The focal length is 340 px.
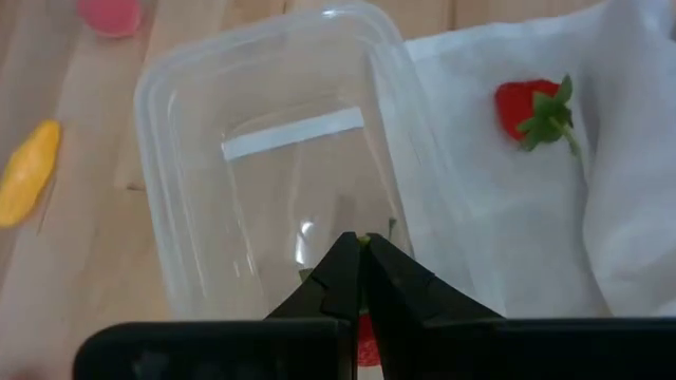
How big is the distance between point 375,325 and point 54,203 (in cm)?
20.5

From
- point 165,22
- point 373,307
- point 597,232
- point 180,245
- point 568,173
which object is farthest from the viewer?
point 165,22

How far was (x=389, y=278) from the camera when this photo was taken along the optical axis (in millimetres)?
76

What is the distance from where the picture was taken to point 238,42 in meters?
0.15

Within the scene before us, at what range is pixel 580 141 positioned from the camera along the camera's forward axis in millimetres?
178

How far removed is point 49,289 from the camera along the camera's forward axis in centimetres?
18.7

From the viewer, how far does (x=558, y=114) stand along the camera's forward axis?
16.8 centimetres

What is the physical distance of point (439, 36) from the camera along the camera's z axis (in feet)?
0.67

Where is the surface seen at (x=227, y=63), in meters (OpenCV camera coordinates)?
(-0.052, -0.060, 0.164)

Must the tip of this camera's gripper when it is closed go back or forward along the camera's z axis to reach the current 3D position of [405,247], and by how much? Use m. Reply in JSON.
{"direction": "forward", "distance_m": 0.074}

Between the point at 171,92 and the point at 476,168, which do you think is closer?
the point at 171,92

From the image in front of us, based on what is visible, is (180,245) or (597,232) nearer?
(180,245)

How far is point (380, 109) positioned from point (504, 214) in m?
0.09

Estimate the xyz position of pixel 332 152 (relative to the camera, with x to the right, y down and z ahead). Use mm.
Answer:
(-3, -20, 195)

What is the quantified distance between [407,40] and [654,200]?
0.14 m

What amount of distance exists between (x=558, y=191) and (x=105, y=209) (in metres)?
0.25

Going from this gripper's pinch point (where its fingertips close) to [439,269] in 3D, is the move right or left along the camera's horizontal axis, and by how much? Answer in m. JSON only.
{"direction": "right", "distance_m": 0.043}

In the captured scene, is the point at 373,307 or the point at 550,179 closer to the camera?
the point at 373,307

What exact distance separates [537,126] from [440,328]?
153 millimetres

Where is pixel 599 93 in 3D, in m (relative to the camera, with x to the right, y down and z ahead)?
(0.131, -0.047, 0.169)

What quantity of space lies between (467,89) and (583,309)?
0.13 meters

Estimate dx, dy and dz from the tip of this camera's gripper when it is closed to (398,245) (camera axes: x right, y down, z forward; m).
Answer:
(0.022, 0.012, 0.074)

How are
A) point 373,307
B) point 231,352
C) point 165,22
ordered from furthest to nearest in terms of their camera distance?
point 165,22, point 373,307, point 231,352

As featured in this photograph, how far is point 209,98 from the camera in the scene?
0.19 metres

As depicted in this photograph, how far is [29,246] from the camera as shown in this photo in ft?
0.63

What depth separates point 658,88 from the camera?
0.14 m

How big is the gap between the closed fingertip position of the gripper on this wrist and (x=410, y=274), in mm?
34
